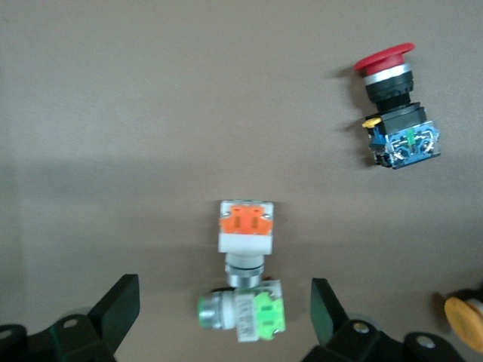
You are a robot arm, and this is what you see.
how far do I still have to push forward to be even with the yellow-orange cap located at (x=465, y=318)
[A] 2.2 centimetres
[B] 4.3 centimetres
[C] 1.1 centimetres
[B]
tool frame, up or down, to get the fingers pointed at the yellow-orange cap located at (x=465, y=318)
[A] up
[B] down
[B]
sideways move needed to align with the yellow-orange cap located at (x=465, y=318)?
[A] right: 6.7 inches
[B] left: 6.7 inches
[A]
